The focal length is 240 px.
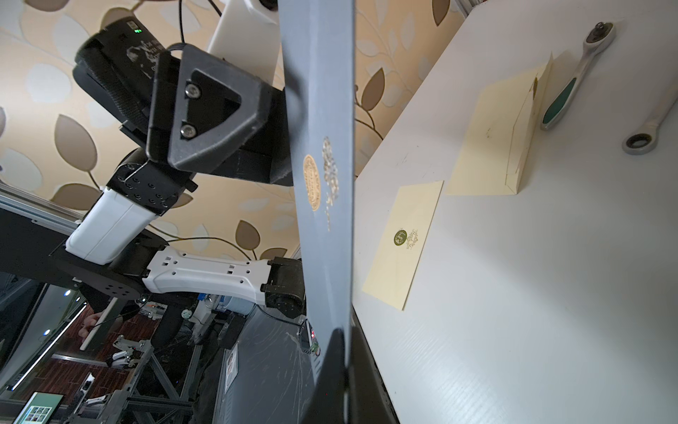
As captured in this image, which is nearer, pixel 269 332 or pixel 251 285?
pixel 251 285

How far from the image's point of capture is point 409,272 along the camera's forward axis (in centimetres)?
39.0

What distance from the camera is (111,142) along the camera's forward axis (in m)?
0.547

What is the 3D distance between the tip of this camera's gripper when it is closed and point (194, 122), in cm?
15.2

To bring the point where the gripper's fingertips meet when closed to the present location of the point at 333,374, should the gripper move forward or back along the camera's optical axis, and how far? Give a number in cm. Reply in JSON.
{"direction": "back", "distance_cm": 2.3}

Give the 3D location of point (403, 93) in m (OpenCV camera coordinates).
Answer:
(0.175, -0.319, 0.710)

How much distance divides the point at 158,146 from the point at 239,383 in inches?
29.86

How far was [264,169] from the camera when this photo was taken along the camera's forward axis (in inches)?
7.98

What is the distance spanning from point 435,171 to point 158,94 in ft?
1.361

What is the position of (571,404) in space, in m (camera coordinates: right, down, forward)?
(0.189, 0.153, 0.197)

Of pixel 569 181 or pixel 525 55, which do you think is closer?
pixel 569 181

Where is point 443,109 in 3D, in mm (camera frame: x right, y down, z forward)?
(216, -200, 518)

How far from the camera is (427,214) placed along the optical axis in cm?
41.5

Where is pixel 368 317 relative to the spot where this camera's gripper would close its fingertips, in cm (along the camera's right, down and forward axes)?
(4.1, 13.0, 32.3)

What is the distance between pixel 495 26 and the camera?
1.662 ft

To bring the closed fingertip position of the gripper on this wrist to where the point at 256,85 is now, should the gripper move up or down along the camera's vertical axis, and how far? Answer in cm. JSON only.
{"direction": "up", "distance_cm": 11.1}

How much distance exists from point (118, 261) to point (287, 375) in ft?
1.259

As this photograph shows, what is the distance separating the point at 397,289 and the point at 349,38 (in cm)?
38.4

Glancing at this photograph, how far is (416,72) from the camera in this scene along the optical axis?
2.289ft

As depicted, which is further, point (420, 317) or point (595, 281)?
point (420, 317)

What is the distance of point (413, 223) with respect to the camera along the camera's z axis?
1.420 feet

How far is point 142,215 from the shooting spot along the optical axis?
10.79 inches

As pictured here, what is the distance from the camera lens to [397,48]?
0.659m

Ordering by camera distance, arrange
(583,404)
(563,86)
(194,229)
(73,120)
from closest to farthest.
(583,404) → (563,86) → (73,120) → (194,229)

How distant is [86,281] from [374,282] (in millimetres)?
442

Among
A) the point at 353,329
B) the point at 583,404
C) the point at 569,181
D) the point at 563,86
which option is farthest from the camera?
the point at 563,86

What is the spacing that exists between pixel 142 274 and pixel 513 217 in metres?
0.550
